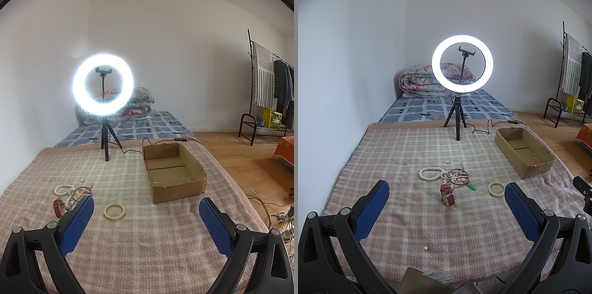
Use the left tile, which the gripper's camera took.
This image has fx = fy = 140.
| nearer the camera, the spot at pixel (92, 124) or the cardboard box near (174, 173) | the cardboard box near (174, 173) |
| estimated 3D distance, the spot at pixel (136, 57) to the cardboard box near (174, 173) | 1.63 m |
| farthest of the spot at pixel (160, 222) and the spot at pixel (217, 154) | the spot at pixel (217, 154) |
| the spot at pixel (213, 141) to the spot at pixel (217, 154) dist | 0.37 m |
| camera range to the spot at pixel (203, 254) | 0.21 m |
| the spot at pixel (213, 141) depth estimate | 1.64 m |
